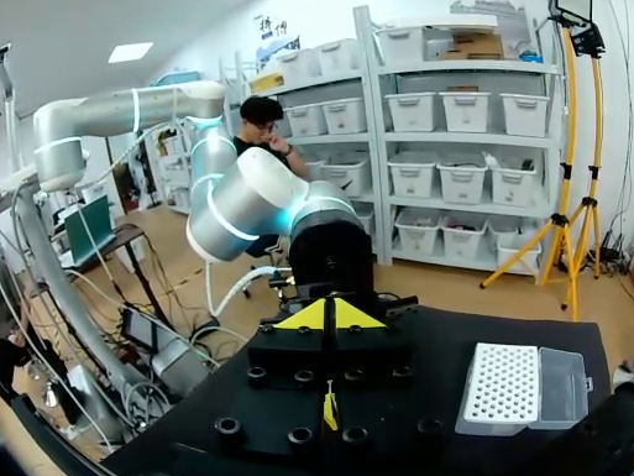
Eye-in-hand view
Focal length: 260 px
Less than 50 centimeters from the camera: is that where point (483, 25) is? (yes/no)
no

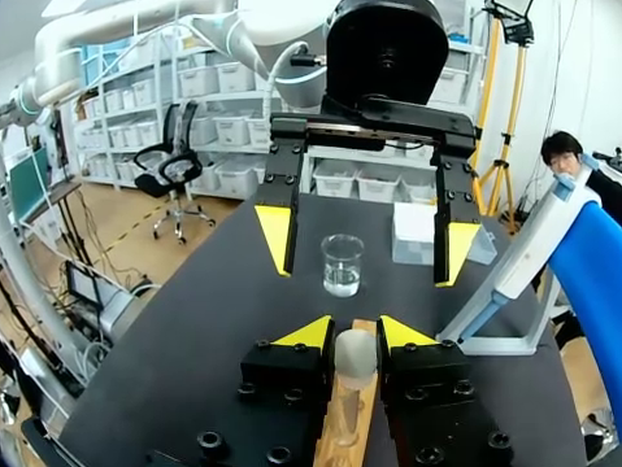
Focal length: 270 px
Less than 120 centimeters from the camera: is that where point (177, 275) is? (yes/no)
yes

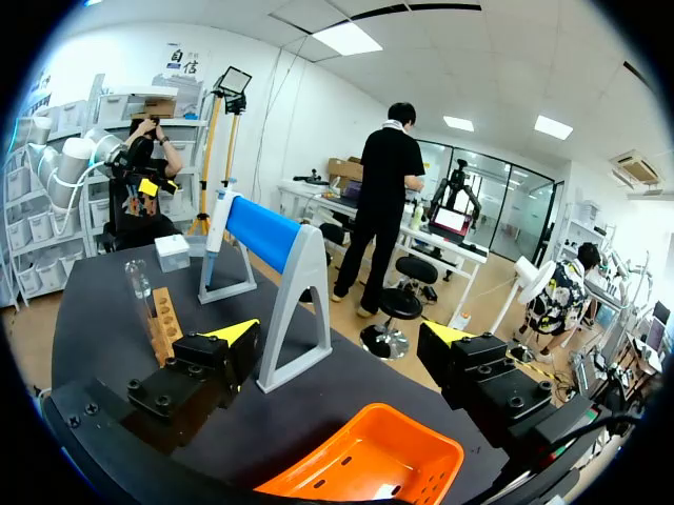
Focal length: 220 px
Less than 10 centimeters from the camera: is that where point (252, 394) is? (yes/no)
no

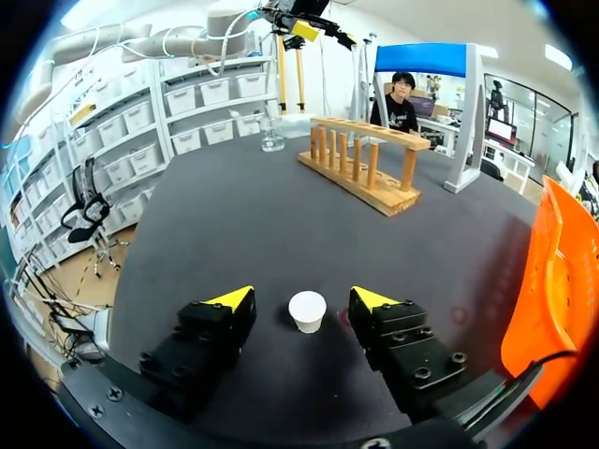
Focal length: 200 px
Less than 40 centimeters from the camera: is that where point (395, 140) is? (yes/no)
yes

